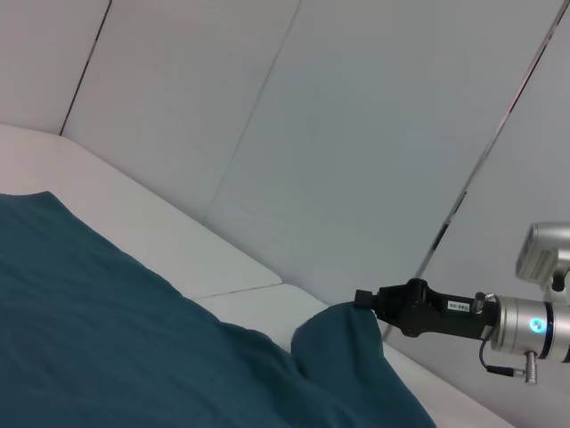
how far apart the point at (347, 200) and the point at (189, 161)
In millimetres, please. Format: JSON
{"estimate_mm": 332}
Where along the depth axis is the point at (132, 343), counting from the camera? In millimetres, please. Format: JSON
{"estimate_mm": 509}
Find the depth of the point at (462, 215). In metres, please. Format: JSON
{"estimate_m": 0.810}
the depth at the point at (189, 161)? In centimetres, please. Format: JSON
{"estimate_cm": 104.4}
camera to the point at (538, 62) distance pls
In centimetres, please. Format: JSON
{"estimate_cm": 76.5}
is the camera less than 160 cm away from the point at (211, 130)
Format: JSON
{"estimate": true}
